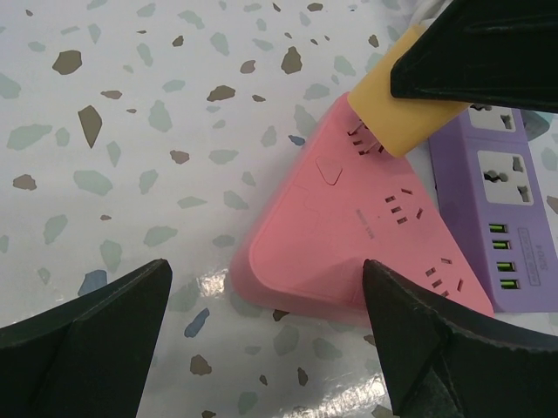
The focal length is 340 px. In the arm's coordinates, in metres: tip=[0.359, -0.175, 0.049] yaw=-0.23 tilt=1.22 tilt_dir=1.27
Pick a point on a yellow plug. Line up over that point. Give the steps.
Yellow plug: pixel (402, 124)
Going straight down, the gripper lands at: (265, 267)
Offset right in the picture ≈ 0.057 m
Offset up in the picture ≈ 0.063 m
Picture right, in the arm's axes = (cos(yaw), sin(yaw)) = (cos(-0.23), sin(-0.23)) = (0.974, -0.228)
Picture up, in the arm's axes = (-sin(yaw), cos(yaw)) = (0.228, 0.974)
Move = offset right × picture right + offset up × picture up = 0.057 × (0.974, -0.228) + 0.063 × (0.228, 0.974) = (0.070, 0.048) m
Target = tip + move = (0.359, -0.175) + (0.070, 0.048) = (0.429, -0.127) m
Distance to move = √(0.070² + 0.048²) = 0.085 m
Lined up to begin with (within 0.02 m)? 0.085 ≥ 0.02, so no
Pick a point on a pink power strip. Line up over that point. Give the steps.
Pink power strip: pixel (351, 204)
Going straight down, the gripper lands at: (265, 267)
Offset right in the picture ≈ 0.042 m
Offset up in the picture ≈ 0.034 m
Picture right, in the arm's axes = (cos(yaw), sin(yaw)) = (cos(-0.23), sin(-0.23)) = (0.974, -0.228)
Picture up, in the arm's axes = (-sin(yaw), cos(yaw)) = (0.228, 0.974)
Move = offset right × picture right + offset up × picture up = 0.042 × (0.974, -0.228) + 0.034 × (0.228, 0.974) = (0.049, 0.024) m
Target = tip + move = (0.359, -0.175) + (0.049, 0.024) = (0.408, -0.151) m
Distance to move = √(0.049² + 0.024²) = 0.055 m
Lined up to begin with (within 0.02 m)? 0.055 ≥ 0.02, so no
